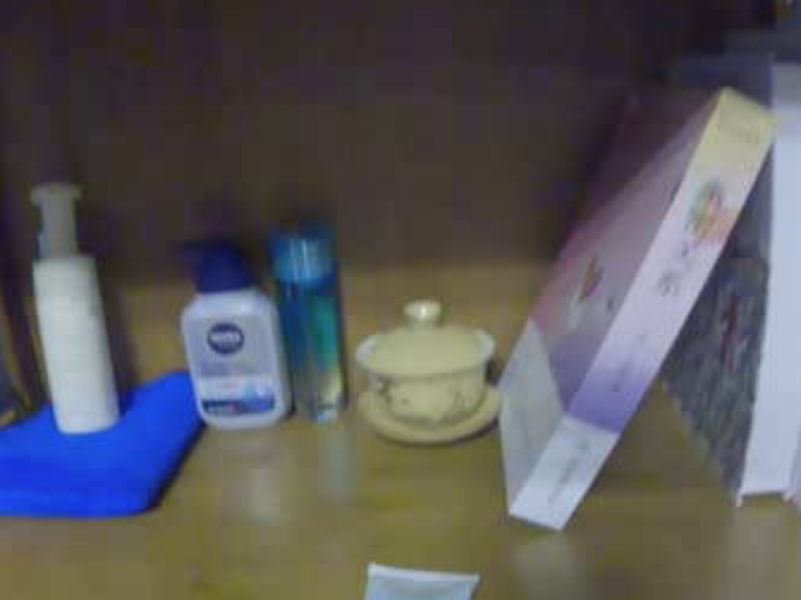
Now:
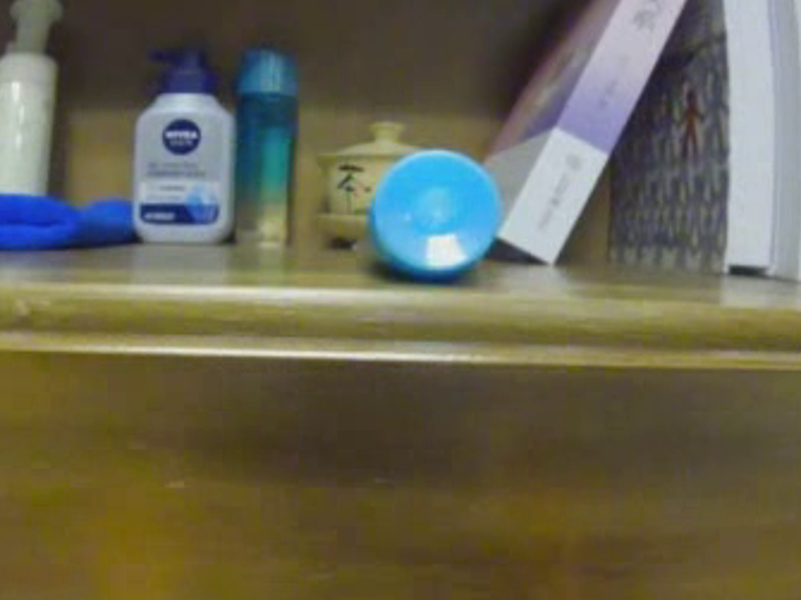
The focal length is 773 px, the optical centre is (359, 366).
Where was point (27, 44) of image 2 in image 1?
[58, 243]
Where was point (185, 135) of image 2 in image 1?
[228, 337]
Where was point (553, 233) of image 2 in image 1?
[564, 503]
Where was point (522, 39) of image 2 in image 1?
[564, 162]
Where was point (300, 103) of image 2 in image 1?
[339, 275]
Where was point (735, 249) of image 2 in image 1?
[750, 486]
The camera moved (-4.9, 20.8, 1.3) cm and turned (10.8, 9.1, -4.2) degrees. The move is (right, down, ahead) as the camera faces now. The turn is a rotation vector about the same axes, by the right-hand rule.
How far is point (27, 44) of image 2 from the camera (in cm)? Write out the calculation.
Match in image 1: (58, 243)
Lens distortion: too large to triangulate
Depth by eye ≈ 41.8 cm
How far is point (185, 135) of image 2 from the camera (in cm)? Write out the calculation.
Match in image 1: (228, 337)
Lens distortion: too large to triangulate
Depth by eye ≈ 42.2 cm
